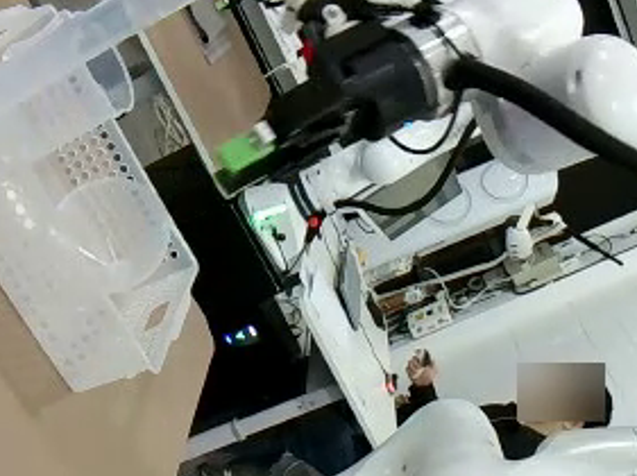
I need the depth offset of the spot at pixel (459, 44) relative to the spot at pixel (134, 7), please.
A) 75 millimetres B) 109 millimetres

B) 109 millimetres

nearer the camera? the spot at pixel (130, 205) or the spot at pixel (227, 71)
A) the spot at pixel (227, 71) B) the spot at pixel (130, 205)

B) the spot at pixel (130, 205)

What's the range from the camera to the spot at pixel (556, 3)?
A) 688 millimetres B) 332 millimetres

A) 688 millimetres

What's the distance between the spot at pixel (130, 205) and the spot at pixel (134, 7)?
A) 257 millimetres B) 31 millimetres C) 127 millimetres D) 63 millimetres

A) 257 millimetres

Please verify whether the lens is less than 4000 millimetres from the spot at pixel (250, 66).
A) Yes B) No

A) Yes

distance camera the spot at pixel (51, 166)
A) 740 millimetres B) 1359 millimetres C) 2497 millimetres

A) 740 millimetres

